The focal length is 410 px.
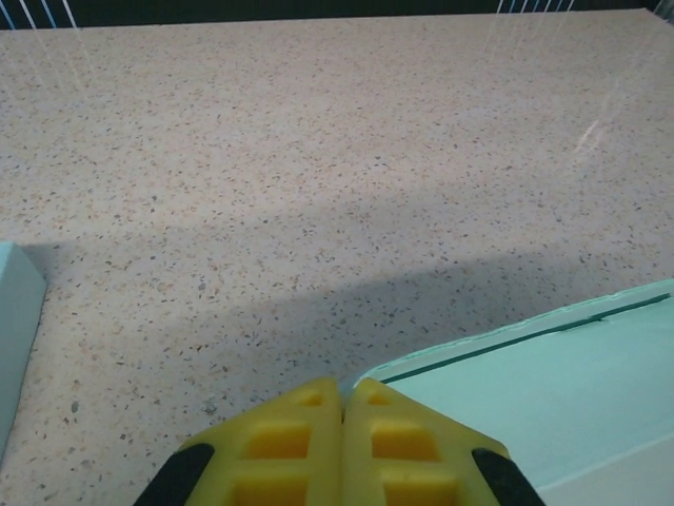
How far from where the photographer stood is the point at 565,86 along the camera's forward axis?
42.8 cm

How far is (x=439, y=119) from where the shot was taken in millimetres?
370

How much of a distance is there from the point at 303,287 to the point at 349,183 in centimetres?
9.8

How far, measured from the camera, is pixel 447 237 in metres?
0.28

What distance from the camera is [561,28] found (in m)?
0.52

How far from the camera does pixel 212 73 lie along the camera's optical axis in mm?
387

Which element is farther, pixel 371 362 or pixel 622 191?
pixel 622 191

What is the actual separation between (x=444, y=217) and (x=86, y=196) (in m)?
0.25

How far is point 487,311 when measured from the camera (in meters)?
0.25

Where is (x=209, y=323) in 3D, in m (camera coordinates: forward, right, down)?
(0.229, -0.071, 0.039)

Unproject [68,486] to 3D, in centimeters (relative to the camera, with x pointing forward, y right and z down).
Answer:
(17.6, -11.6, 10.1)

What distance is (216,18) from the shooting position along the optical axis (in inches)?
17.66

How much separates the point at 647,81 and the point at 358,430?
0.56m

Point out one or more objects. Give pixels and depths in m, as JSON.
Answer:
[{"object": "folded box", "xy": [15, 327], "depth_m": 0.198}]

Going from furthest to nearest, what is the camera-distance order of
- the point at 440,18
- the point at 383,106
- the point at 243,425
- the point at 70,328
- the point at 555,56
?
the point at 440,18
the point at 555,56
the point at 383,106
the point at 70,328
the point at 243,425

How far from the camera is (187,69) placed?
15.25 inches

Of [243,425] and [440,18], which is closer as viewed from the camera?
[243,425]

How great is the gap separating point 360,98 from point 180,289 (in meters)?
0.24
